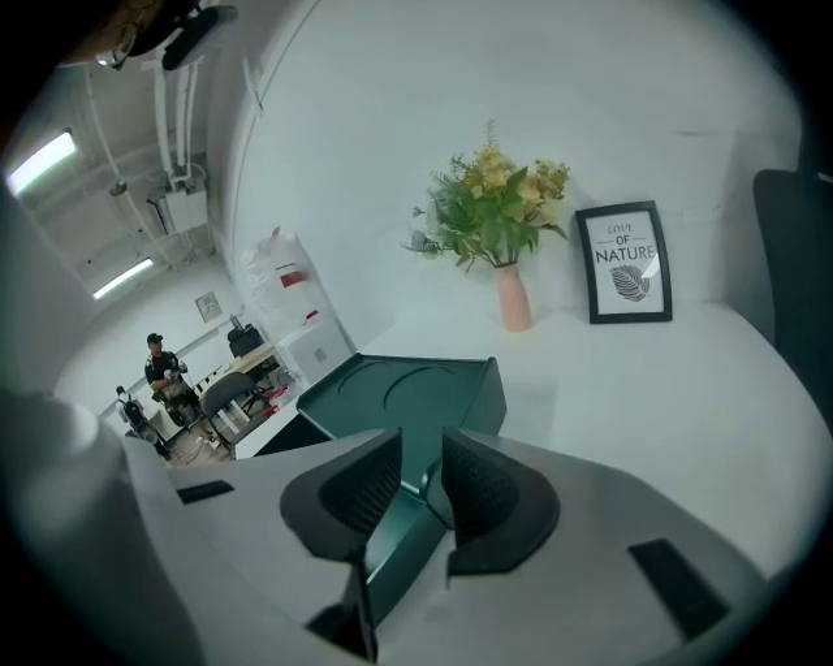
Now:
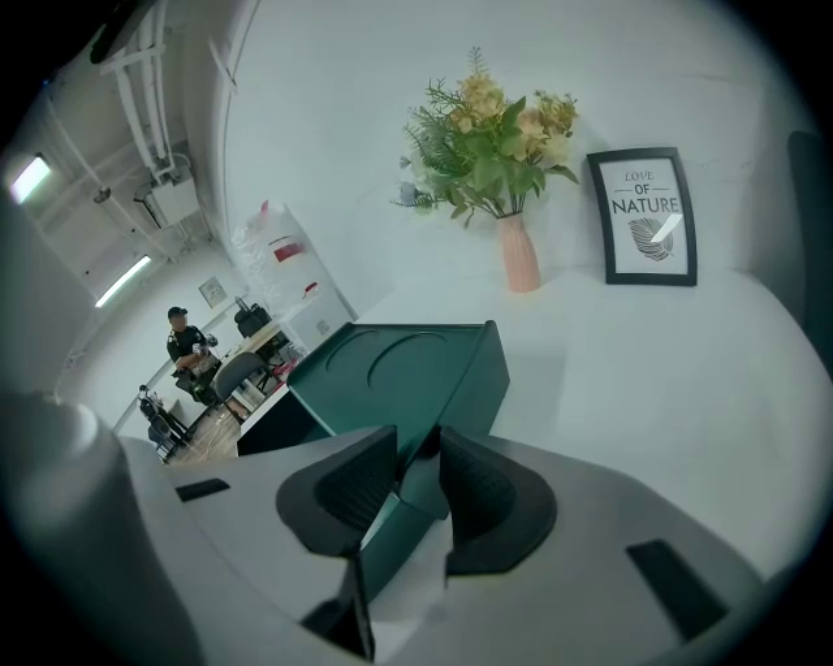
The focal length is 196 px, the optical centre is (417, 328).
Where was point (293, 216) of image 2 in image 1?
[302, 245]
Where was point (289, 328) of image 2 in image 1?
[287, 352]
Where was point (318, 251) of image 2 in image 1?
[322, 281]
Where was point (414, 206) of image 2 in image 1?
[422, 251]
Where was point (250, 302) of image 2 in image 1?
[244, 322]
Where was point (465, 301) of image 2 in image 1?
[464, 338]
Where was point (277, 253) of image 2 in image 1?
[284, 278]
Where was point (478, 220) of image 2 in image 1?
[477, 266]
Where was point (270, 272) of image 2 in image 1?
[274, 296]
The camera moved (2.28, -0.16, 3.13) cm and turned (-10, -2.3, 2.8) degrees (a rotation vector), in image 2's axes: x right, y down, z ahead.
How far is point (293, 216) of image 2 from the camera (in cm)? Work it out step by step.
In image 1: (302, 245)
Lens distortion: too large to triangulate
Depth by eye ≈ 76.0 cm
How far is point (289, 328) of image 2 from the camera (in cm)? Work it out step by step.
In image 1: (287, 352)
Lens distortion: too large to triangulate
Depth by eye ≈ 80.8 cm
